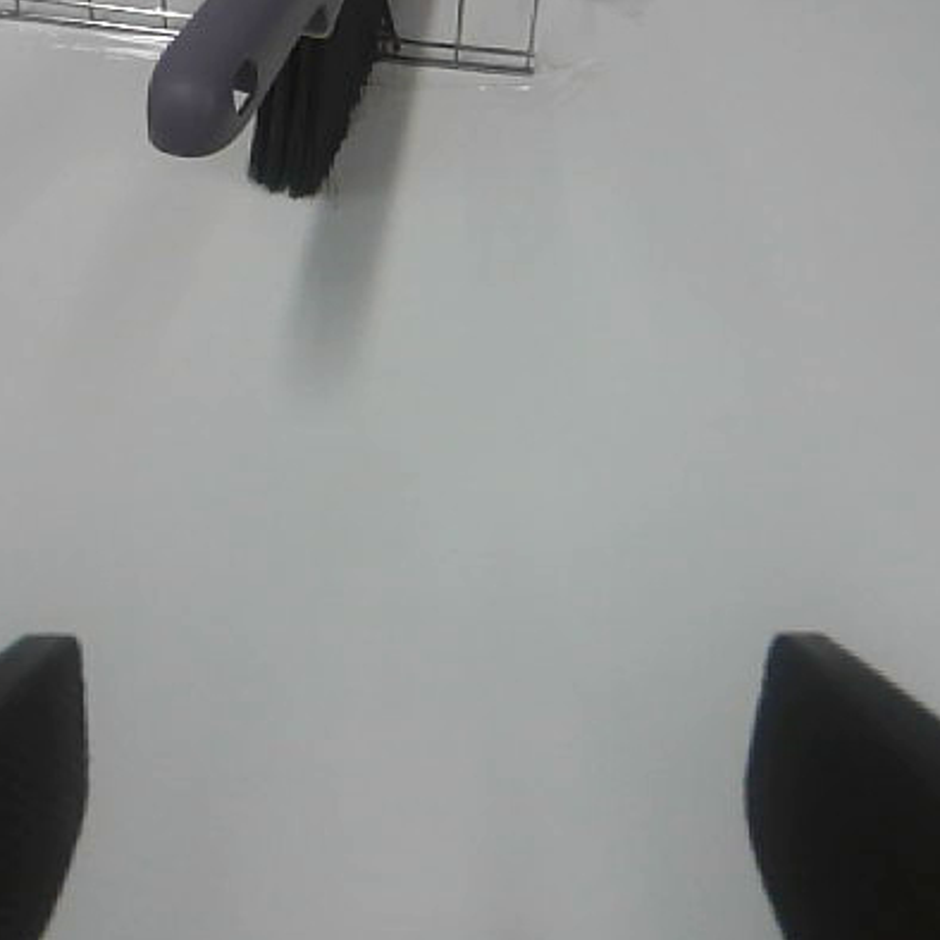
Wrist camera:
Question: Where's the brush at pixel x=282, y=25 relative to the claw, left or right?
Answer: left

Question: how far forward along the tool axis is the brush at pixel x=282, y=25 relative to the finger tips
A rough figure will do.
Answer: approx. 9 inches

